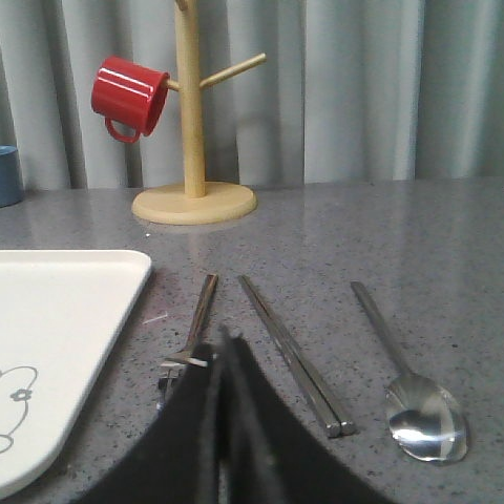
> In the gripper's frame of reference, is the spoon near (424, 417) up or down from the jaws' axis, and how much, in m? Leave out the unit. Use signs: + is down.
0.098
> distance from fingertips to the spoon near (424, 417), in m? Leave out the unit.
0.176
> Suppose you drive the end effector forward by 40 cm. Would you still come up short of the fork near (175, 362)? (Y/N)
N
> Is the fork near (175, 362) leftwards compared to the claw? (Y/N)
Y
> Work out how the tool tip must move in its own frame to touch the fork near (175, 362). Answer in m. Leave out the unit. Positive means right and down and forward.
[-0.026, 0.105, 0.163]
